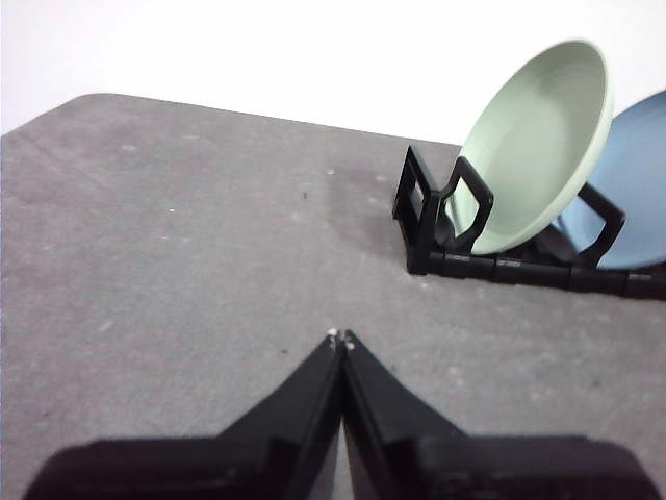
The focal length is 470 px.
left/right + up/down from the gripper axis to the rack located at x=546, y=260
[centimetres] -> right by 19.2 cm / down by 9.2 cm
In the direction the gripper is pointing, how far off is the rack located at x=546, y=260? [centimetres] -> around 29.7 cm
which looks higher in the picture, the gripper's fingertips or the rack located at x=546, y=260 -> the rack located at x=546, y=260
